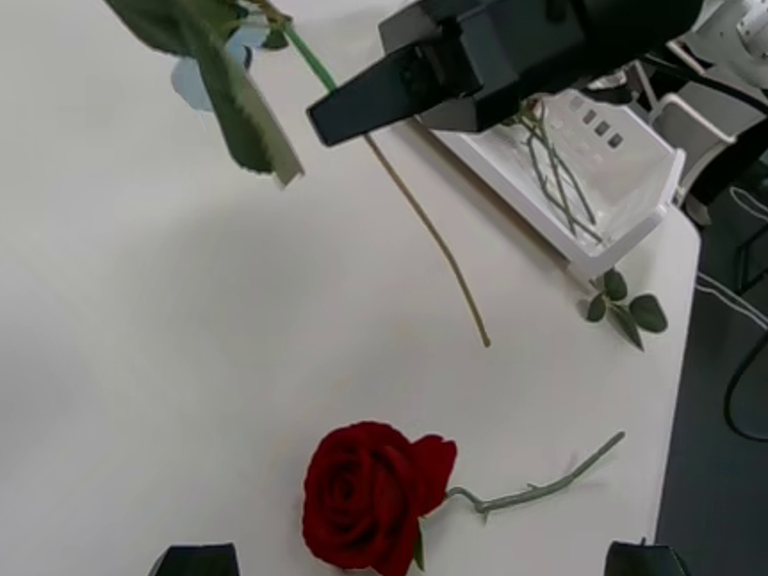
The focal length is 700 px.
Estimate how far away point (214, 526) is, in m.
0.38
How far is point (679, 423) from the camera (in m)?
2.17
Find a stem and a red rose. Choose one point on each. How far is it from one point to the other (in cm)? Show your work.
Stem: pixel (485, 509), depth ≈ 49.4 cm
Red rose: pixel (360, 496), depth ≈ 38.4 cm
Offset across the image ≈ 9.5 cm
Depth offset = 49.4 − 38.4 = 11.0 cm
Total distance = √(offset across the image² + depth offset²) = √(9.5² + 11.0²) = 14.5 cm
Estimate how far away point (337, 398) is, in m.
0.49
